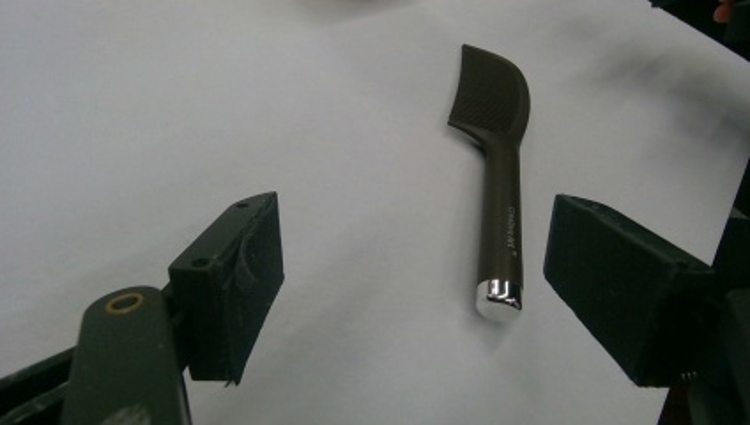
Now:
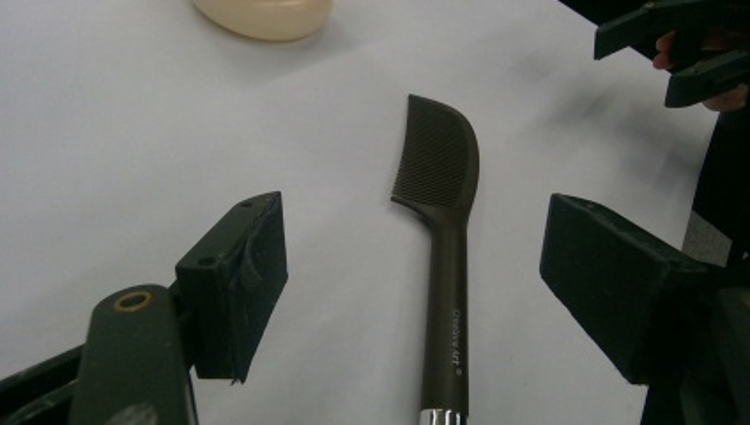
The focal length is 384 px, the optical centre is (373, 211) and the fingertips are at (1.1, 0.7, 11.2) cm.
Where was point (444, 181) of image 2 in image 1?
[497, 113]
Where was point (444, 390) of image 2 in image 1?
[501, 265]
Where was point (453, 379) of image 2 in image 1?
[509, 258]
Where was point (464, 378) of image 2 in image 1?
[518, 259]
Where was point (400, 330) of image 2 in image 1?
[456, 229]
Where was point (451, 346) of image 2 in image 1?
[507, 233]
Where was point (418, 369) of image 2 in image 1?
[472, 262]
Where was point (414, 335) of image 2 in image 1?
[469, 235]
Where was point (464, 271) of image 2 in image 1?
[517, 182]
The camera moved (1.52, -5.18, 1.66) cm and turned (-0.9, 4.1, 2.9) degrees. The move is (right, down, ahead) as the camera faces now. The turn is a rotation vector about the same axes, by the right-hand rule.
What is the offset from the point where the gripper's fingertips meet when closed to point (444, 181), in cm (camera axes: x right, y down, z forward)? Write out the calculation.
Same point in image 1: (497, 113)
Lens distortion: small
With the camera's turn undone = (497, 113) rotated by (0.9, -4.1, -2.9) degrees = (463, 103)
Parallax in y = 103 - 181 = -78 px
Pixels from centre = 103 - 211 = -108 px
Depth = (focal length * move down - pixels from centre * move ahead) / parallax = (384 * (-5.18) - (-108) * 1.66) / (-78) = (-1989.12 - (-179.28)) / (-78) = -1809.84 / (-78) = 23.2 cm
Right of the camera = (x - centre x) * depth / focal length = (444 - 373) * 23.2 / 384 = 4.3 cm
Down from the camera = (y - centre y) * depth / focal length = (181 - 211) * 23.2 / 384 = -1.8 cm
Offset = (right, down, depth) - fingertips = (4.3, -1.8, 23.2) - (1.1, 0.7, 11.2) = (3.2, -2.5, 12.0) cm
Between the fingers? no
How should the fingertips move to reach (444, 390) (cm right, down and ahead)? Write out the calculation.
Same point in image 1: (501, 265)
Lens distortion: small
With the camera's turn undone = (501, 265) rotated by (0.9, -4.1, -2.9) degrees = (473, 252)
Parallax in y = 252 - 390 = -138 px
Pixels from centre = 252 - 211 = 41 px
Depth = (focal length * move down - pixels from centre * move ahead) / parallax = (384 * (-5.18) - 41 * 1.66) / (-138) = (-1989.12 - 68.06) / (-138) = -2057.18 / (-138) = 14.9 cm
Right of the camera = (x - centre x) * depth / focal length = (444 - 373) * 14.9 / 384 = 2.8 cm
Down from the camera = (y - centre y) * depth / focal length = (390 - 211) * 14.9 / 384 = 6.9 cm
Offset = (right, down, depth) - fingertips = (2.8, 6.9, 14.9) - (1.1, 0.7, 11.2) = (1.7, 6.2, 3.7) cm
Between the fingers? no
